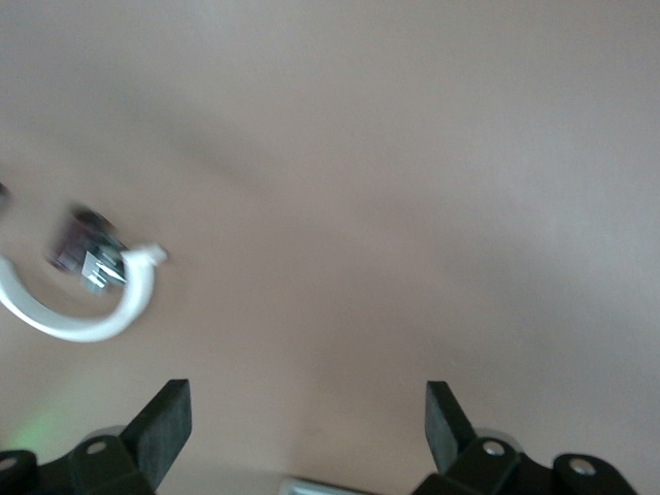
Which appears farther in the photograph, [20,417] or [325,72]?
[20,417]

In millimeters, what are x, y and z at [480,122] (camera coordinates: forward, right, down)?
(343, 126, -112)

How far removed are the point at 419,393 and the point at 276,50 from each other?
0.37 m

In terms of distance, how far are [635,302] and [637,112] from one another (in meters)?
0.18

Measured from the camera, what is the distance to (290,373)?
0.44 m

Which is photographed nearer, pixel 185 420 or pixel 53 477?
pixel 53 477

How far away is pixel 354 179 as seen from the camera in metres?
0.37

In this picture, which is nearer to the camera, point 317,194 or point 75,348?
point 317,194

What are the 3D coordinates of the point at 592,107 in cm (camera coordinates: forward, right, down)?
(33.4, 21.9, -12.2)

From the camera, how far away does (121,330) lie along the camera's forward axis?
435 millimetres

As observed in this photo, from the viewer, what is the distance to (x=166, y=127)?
35.8 centimetres

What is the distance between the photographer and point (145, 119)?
0.36 meters

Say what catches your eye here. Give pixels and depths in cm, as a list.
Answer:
- small fitting (96,270): 39.0 cm

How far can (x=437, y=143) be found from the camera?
351mm

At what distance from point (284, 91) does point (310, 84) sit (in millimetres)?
24

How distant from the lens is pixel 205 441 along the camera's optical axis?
48.5 centimetres

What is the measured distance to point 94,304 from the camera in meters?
0.43

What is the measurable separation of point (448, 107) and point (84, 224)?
348 mm
